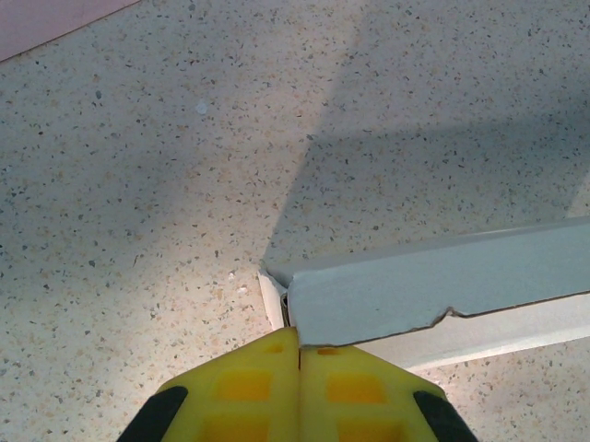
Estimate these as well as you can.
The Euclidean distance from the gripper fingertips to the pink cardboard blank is 0.259 metres.
